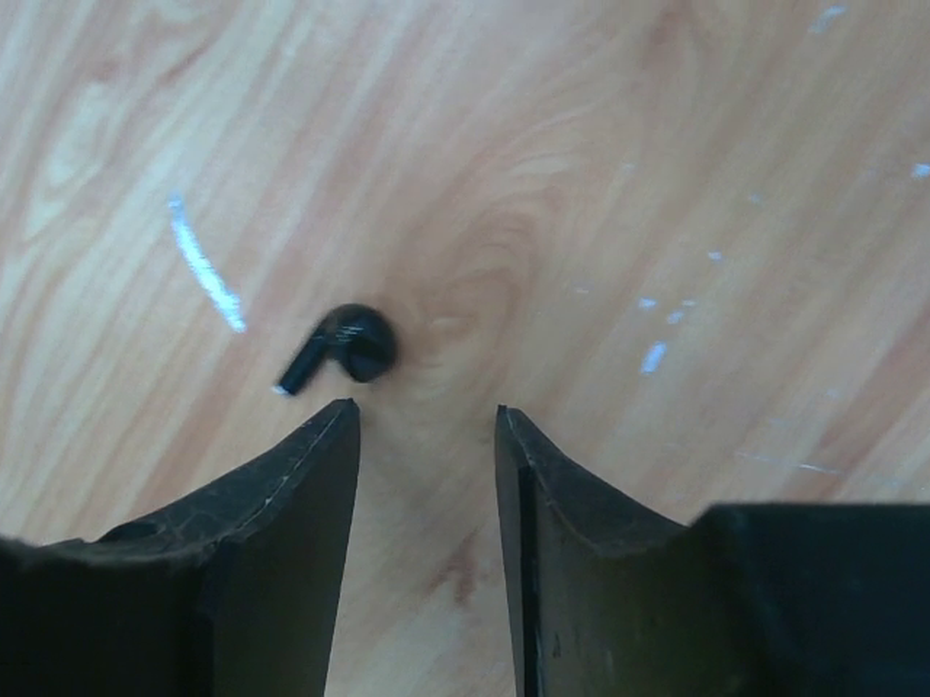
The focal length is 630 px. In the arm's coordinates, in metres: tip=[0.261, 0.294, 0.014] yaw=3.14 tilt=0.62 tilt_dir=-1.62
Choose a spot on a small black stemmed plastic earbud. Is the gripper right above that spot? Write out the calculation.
Small black stemmed plastic earbud: at (353, 334)
Going straight down, the gripper lands at: (423, 415)
Error right in the picture ≈ -0.016 m
Error up in the picture ≈ 0.022 m
Picture right, in the arm's axes = (cos(yaw), sin(yaw)) = (cos(3.14), sin(3.14)) = (-1.000, 0.002)
Picture up, in the arm's axes = (-sin(yaw), cos(yaw)) = (-0.002, -1.000)
Move = error right × picture right + error up × picture up = -0.016 × (-1.000, 0.002) + 0.022 × (-0.002, -1.000) = (0.016, -0.022) m
Target = tip + move = (0.261, 0.294) + (0.016, -0.022) = (0.277, 0.272) m
Length of the move = √(0.016² + (-0.022)²) = 0.027 m
Lined up (within 0.02 m)? 0.027 ≥ 0.02, so no
